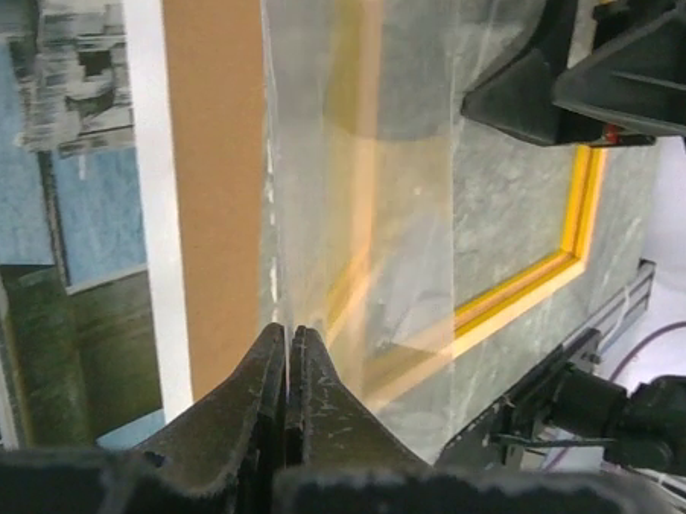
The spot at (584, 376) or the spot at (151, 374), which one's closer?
The spot at (151, 374).

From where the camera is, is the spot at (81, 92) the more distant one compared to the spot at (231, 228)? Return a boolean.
False

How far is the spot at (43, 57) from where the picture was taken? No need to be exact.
Approx. 202 mm.

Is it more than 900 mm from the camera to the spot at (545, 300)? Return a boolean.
False

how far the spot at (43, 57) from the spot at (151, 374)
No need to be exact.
Approx. 131 mm.

